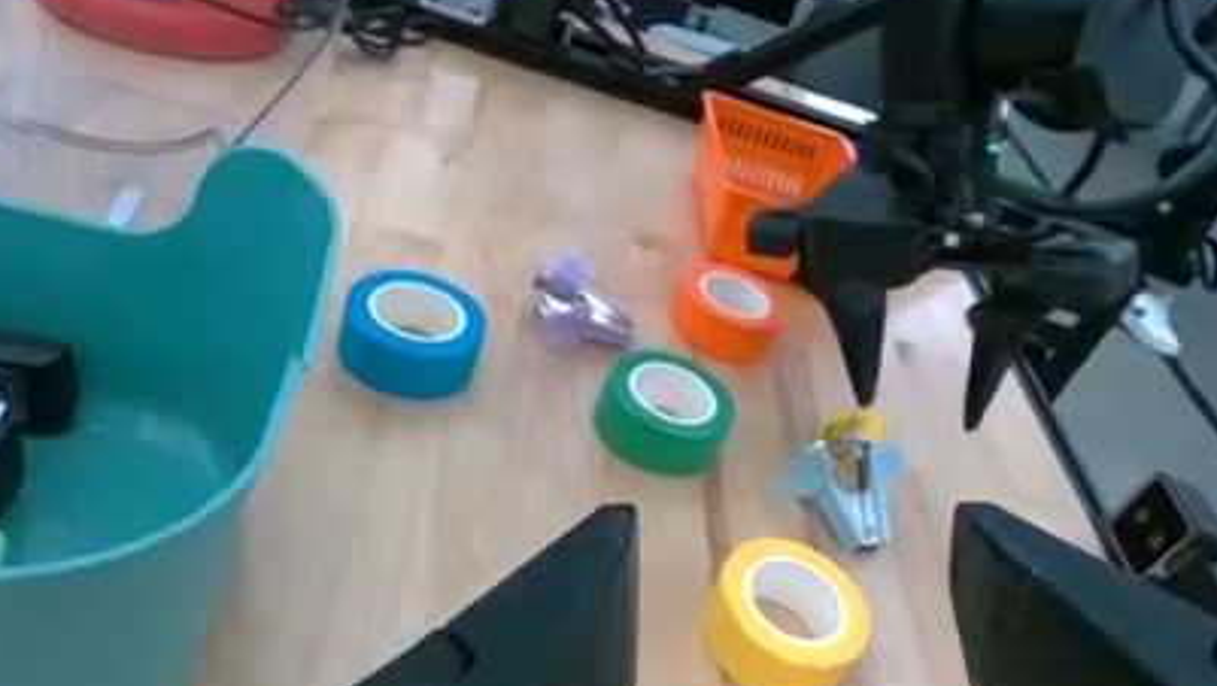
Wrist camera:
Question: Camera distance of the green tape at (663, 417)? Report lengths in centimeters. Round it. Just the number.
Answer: 44

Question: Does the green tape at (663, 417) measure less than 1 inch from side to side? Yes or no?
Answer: no

